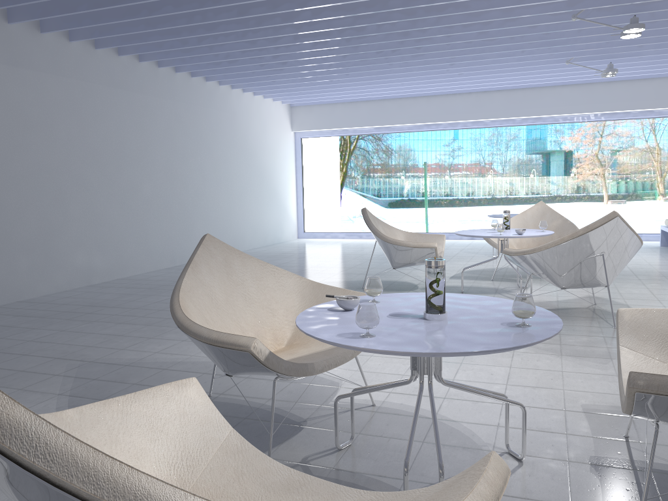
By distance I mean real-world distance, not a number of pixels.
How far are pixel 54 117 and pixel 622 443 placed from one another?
5.49 m

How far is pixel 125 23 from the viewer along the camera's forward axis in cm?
549

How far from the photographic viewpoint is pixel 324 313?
1.92 meters

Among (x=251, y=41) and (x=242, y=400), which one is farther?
(x=251, y=41)

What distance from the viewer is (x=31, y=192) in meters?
5.35

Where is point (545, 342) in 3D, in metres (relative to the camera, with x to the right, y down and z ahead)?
(1.26, 0.55, 3.46)

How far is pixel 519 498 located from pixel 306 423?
899 mm

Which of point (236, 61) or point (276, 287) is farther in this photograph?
point (236, 61)

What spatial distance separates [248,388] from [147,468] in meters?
1.54

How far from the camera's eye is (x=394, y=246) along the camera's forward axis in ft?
16.2

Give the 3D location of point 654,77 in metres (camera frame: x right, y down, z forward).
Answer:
(4.77, -2.57, 8.60)

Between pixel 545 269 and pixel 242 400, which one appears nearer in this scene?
pixel 242 400

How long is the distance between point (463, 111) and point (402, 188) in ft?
8.63

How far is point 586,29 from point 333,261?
389cm

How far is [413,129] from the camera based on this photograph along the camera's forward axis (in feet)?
33.0

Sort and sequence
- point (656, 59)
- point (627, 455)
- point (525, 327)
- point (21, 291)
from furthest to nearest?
point (656, 59)
point (21, 291)
point (627, 455)
point (525, 327)

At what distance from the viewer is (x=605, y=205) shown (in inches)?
419

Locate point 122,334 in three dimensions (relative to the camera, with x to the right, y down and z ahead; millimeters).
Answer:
(-1418, 568, 3887)

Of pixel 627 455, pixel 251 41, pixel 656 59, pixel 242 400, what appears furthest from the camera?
pixel 656 59

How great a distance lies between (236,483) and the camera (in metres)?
1.29

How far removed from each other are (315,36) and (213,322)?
4.39m

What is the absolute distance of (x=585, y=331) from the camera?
3.67 m

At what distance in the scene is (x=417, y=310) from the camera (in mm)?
1927
